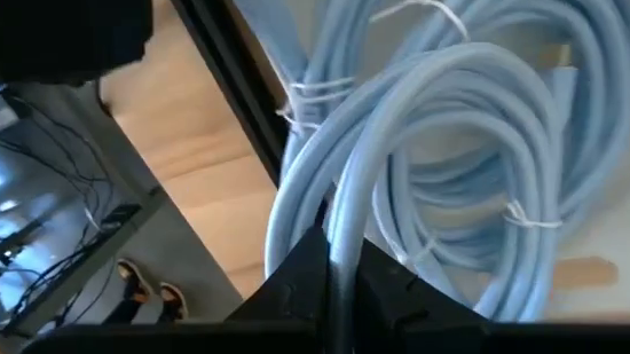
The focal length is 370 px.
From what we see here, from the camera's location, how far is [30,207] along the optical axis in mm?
1701

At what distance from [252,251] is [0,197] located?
200.6cm

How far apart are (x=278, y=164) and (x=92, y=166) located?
1463mm

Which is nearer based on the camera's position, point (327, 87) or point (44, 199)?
point (327, 87)

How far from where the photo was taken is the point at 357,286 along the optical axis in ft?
0.27

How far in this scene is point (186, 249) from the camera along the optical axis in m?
1.56

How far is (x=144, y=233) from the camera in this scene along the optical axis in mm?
1565

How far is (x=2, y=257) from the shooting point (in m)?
1.95

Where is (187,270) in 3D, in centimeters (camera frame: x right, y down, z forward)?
(-57.7, 42.4, 164.3)

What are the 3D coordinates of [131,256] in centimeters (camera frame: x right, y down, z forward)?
(-85.6, 36.8, 168.0)

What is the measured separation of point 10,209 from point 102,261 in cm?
95.7

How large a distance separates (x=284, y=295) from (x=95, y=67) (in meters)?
0.07

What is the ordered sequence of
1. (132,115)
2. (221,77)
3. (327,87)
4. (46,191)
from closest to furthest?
(327,87)
(221,77)
(132,115)
(46,191)

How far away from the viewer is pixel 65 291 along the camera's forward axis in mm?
1089

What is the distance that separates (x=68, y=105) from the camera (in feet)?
4.25

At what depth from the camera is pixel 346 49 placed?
0.14 m

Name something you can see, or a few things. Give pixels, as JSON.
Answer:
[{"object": "light blue coil", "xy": [345, 205]}]

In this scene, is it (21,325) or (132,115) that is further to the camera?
(21,325)
